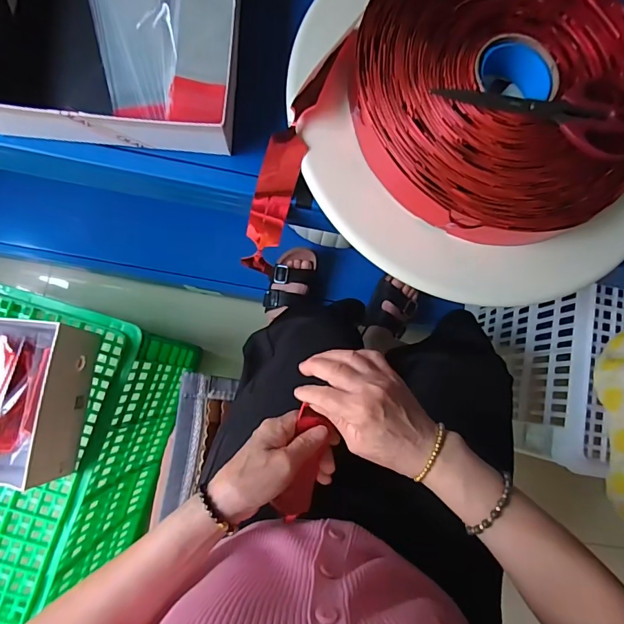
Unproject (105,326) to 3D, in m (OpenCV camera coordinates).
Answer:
(-0.306, 0.025, 0.634)

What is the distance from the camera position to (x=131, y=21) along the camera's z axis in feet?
1.420

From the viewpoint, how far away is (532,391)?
0.634 m

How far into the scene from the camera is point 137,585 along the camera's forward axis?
301 millimetres

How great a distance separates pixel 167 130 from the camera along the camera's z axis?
0.410 metres

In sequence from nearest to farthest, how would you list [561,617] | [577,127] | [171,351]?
[561,617]
[577,127]
[171,351]

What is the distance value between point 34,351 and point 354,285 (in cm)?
58.9

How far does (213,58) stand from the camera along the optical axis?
1.395 ft

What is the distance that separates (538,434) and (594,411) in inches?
4.27

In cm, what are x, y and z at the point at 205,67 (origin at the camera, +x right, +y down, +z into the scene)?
(-10.2, -23.9, 42.5)

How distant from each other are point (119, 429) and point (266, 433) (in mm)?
435

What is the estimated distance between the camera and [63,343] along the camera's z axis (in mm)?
528

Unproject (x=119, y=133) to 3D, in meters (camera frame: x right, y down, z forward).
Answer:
(-0.176, -0.164, 0.403)

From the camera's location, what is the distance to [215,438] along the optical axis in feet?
1.705

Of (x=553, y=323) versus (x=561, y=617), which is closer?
(x=561, y=617)

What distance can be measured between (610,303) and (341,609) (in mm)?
546

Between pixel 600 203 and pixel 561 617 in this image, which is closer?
pixel 561 617

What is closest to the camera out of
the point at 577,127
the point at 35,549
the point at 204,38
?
the point at 577,127

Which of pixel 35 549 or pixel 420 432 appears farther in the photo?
pixel 35 549

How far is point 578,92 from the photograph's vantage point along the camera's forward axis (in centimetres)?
38.0

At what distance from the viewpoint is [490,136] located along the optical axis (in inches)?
14.73

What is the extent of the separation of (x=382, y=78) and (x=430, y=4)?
95 millimetres

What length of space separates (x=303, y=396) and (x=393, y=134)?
0.249 m
